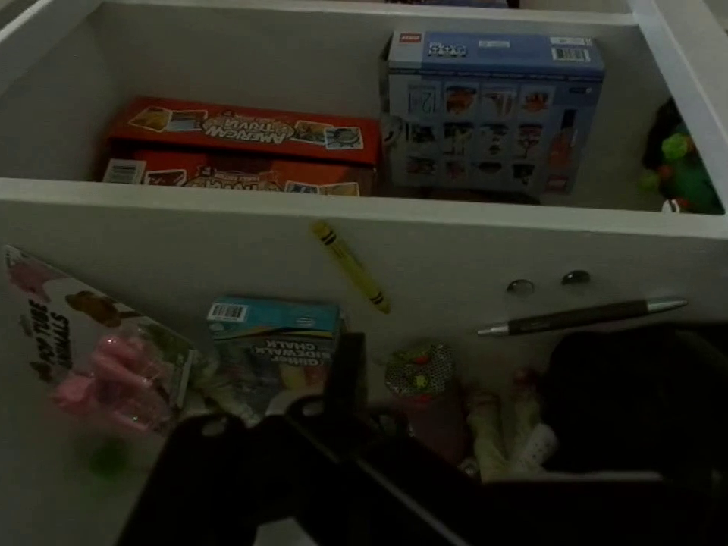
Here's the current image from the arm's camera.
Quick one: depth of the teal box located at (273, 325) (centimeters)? 36.9 cm.
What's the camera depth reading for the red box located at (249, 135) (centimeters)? 58.6 cm.
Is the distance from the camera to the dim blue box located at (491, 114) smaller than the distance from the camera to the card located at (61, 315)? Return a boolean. False
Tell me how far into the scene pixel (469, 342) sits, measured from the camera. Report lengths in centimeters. 40.2 cm.
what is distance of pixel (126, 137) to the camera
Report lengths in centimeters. 58.9 cm.
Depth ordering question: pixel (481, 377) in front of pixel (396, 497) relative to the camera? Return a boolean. False
